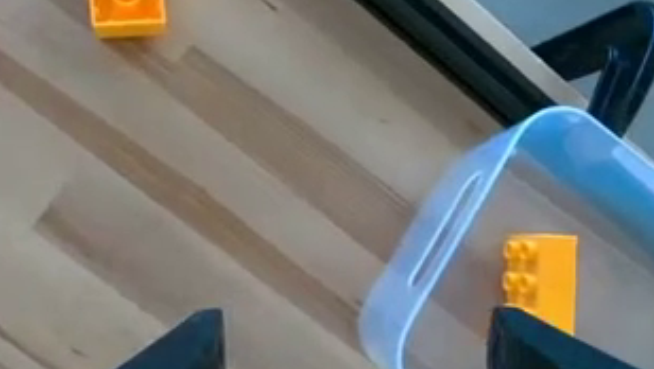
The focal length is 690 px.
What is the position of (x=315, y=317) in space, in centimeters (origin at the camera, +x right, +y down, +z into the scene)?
(-0.6, 6.6, 33.6)

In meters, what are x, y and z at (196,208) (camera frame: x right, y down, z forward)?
(-0.062, 0.012, 0.325)

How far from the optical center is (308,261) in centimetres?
33.8

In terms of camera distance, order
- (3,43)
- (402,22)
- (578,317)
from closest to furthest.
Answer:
(3,43)
(402,22)
(578,317)

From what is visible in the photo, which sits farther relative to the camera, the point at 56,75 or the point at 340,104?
the point at 340,104

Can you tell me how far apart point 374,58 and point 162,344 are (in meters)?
0.28

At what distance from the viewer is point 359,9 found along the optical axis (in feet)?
1.17

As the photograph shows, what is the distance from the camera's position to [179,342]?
0.300ft

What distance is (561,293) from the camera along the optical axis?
33.1 cm

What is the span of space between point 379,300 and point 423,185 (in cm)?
6.5

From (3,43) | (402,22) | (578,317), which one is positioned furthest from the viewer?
(578,317)

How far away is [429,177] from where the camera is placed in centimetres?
35.8

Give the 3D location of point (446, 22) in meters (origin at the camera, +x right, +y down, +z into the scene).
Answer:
(0.058, -0.079, 0.345)

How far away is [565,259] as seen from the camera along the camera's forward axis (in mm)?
332

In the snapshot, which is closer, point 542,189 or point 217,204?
point 217,204

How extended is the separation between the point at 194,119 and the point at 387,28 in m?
0.11

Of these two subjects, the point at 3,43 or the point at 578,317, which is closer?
the point at 3,43

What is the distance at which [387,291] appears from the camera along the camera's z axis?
0.33 meters

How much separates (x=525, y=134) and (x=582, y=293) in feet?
0.35

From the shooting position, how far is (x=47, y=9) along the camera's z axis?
0.31 metres

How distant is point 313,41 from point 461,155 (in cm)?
9.6

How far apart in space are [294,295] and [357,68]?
118mm

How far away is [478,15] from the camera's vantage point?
37.0 cm
